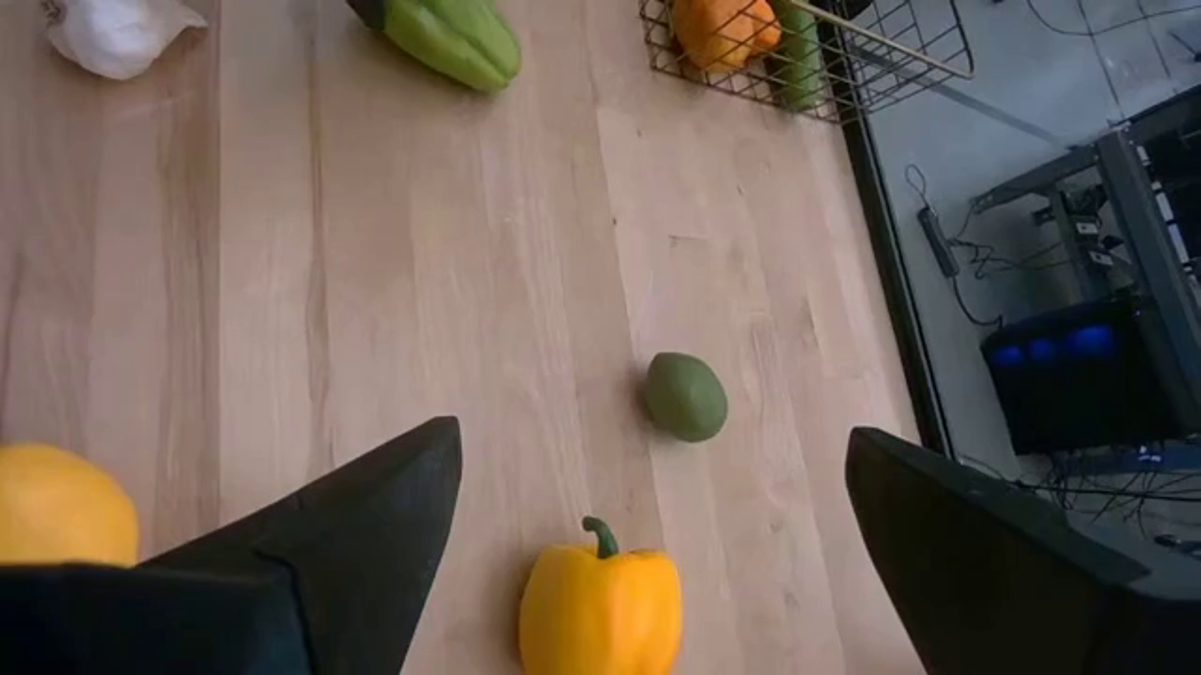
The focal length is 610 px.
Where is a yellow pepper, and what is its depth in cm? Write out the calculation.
Location: (603, 600)
Endpoints: (524, 596), (680, 596)
Span in pixels = 680 - 524 = 156 px
Physical span ~ 7.7 cm
Distance from the camera = focal length * physical span / span in pixels = 610 * 7.7 / 156 = 30.1 cm
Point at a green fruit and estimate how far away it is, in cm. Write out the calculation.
Location: (685, 394)
Endpoints: (685, 355), (685, 439)
Span in pixels = 439 - 355 = 84 px
Physical span ~ 5.2 cm
Distance from the camera = focal length * physical span / span in pixels = 610 * 5.2 / 84 = 37.8 cm
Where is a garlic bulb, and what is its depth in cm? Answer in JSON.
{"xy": [109, 34], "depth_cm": 26.0}
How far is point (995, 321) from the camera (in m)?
2.41
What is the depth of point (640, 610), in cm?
28.0
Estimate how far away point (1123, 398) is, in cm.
201.7
